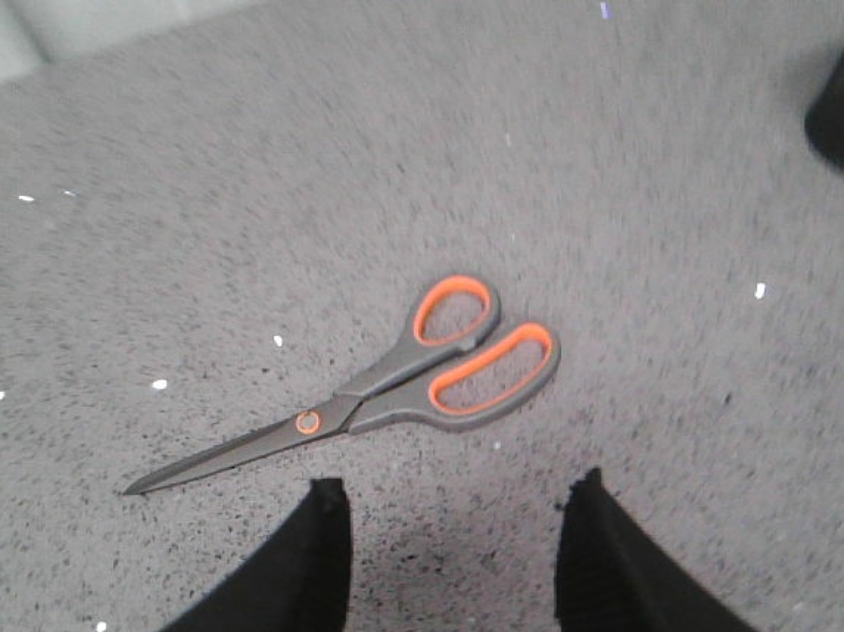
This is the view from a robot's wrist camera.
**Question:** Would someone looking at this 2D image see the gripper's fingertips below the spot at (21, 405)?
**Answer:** Yes.

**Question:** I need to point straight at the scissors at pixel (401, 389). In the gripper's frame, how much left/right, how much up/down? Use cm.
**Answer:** Go 2 centimetres to the left and 7 centimetres down.

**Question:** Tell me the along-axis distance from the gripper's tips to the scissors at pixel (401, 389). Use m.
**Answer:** Looks like 0.20 metres.

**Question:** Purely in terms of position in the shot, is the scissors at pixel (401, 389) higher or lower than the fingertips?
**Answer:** The scissors at pixel (401, 389) is higher in the shot.

